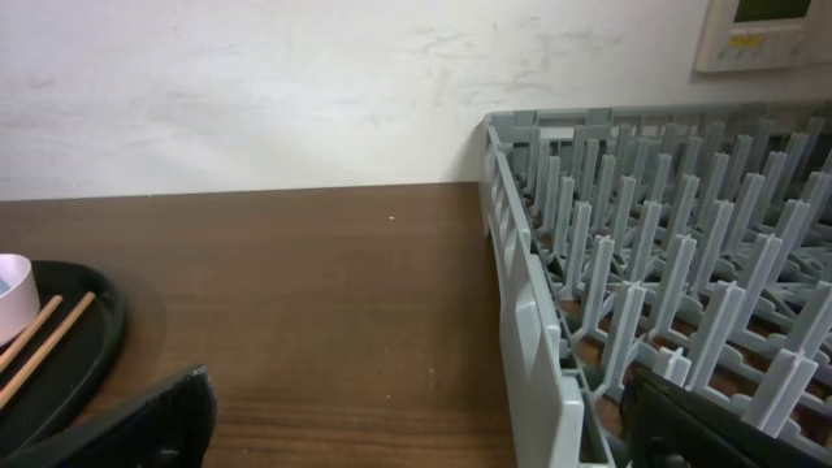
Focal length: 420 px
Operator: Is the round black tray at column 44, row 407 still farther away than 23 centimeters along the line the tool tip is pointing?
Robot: no
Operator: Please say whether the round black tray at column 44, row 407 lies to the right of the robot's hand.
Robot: no
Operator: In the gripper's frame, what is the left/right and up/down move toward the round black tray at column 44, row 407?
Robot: left 26.3 centimeters and down 16.7 centimeters
